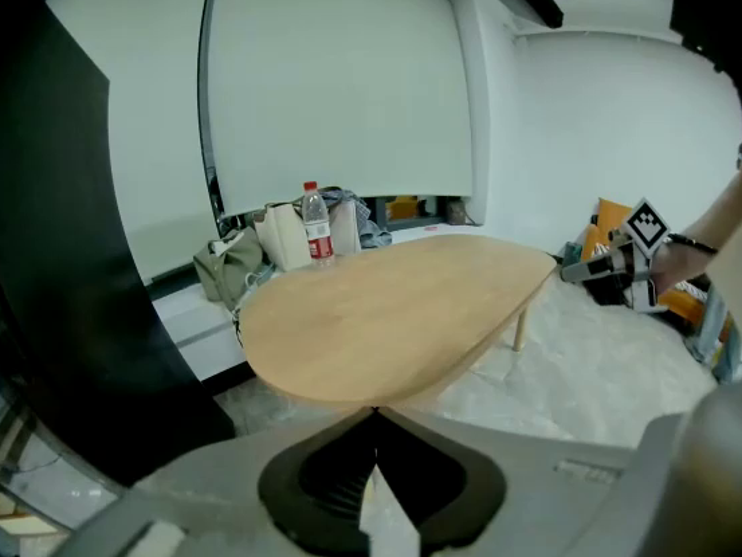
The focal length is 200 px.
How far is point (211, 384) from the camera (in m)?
0.638
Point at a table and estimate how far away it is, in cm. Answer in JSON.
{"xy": [391, 312], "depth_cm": 32.4}
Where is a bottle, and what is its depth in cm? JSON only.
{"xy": [318, 223], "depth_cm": 45.0}
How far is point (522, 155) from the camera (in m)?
1.243
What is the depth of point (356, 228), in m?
0.708
